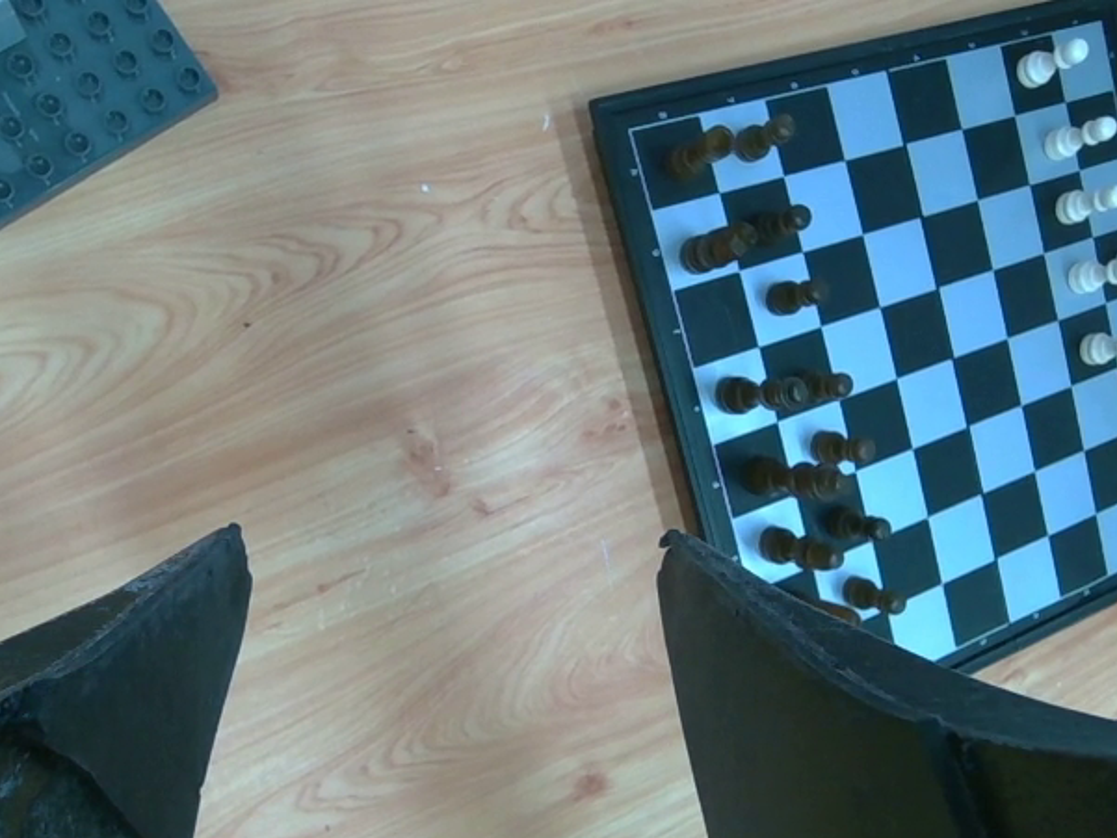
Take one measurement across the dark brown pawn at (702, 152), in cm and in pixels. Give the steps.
True span ≈ 2.9 cm
Opposite edges: (671, 172), (731, 135)
Span in the image = sqrt((731 - 671)^2 + (172 - 135)^2) = 70 px
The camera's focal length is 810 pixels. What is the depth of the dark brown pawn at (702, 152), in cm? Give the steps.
Distance = focal length * true span / span in the image = 810 * 2.9 / 70 = 33.6 cm
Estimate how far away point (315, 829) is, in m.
0.339
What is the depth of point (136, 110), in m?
0.302
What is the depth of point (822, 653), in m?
0.090
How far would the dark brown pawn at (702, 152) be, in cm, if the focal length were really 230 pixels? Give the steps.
Distance = focal length * true span / span in the image = 230 * 2.9 / 70 = 9.5 cm
